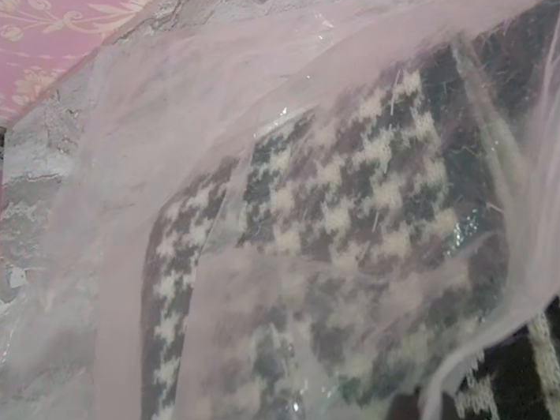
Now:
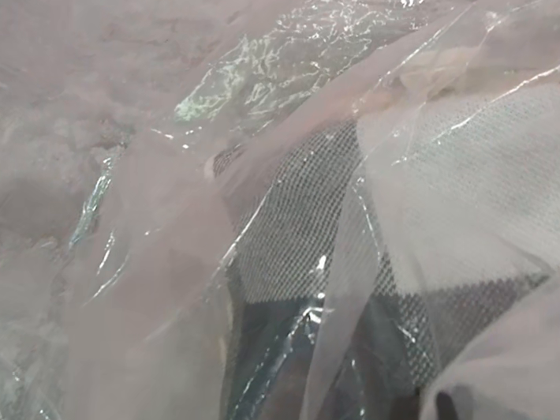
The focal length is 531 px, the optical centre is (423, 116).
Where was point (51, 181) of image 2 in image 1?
[78, 325]
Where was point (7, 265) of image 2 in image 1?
[58, 397]
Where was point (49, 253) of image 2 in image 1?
[83, 378]
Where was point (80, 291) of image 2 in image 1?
[104, 399]
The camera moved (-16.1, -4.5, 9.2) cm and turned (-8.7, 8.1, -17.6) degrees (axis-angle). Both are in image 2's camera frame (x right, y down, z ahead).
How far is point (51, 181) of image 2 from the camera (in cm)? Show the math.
Match in image 1: (78, 325)
Lens distortion: small, but non-square pixels can throw off triangulation
Estimated depth ≈ 36.1 cm
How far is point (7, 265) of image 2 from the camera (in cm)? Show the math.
Match in image 1: (58, 397)
Lens distortion: small, but non-square pixels can throw off triangulation
Estimated depth ≈ 34.8 cm
